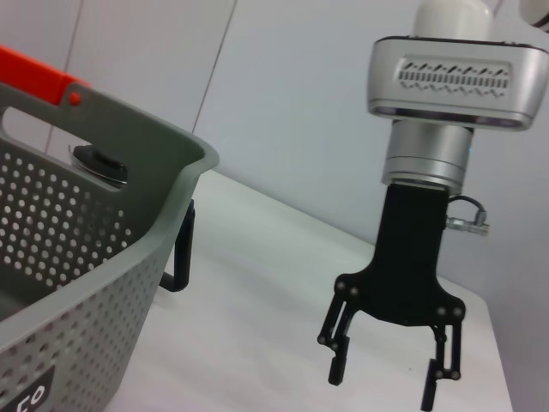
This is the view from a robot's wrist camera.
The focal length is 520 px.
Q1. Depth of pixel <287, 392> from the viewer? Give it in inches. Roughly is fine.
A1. Pixel <287, 392> has a depth from the camera of 18 in.

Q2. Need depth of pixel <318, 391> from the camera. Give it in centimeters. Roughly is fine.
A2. In camera coordinates, pixel <318, 391> has a depth of 47 cm.

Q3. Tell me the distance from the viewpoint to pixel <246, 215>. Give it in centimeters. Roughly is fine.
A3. From the lens, pixel <246, 215> is about 81 cm away.

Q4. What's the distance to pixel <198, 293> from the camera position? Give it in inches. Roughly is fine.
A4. From the lens, pixel <198, 293> is about 22 in away.

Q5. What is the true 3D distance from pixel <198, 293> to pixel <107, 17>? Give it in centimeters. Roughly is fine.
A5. Between pixel <198, 293> and pixel <107, 17>, the distance is 38 cm.

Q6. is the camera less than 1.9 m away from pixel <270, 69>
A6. Yes

